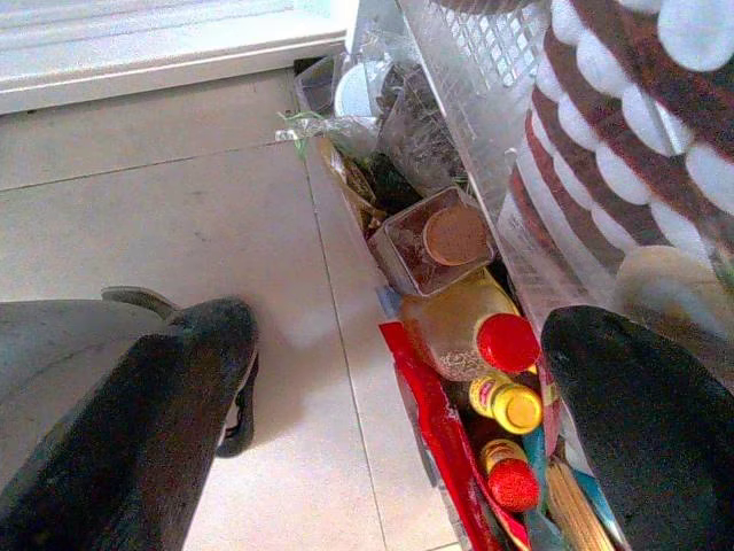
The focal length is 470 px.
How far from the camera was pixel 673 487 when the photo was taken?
0.066 meters

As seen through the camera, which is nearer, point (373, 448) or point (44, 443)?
point (44, 443)

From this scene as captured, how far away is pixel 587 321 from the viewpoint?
0.287 ft

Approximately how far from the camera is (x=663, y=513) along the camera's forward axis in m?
0.069

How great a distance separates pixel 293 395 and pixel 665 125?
1.911 ft

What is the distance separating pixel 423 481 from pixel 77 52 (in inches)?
26.53

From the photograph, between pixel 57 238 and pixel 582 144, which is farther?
pixel 57 238

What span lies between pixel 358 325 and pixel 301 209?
0.563 ft

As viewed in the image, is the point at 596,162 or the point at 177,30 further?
the point at 177,30

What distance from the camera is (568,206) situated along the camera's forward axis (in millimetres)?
117

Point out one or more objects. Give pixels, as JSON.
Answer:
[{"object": "door bin", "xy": [491, 126]}]

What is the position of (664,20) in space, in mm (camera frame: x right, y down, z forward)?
(46, -39, 72)

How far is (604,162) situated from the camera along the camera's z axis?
0.099 m

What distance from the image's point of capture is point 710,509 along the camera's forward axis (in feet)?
0.206

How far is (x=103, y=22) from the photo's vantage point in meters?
0.482

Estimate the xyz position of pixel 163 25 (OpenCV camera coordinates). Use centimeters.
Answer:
(-22.5, -27.3, 51.2)

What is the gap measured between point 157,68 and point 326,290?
0.339 m

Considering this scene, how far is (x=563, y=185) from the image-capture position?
0.385 feet
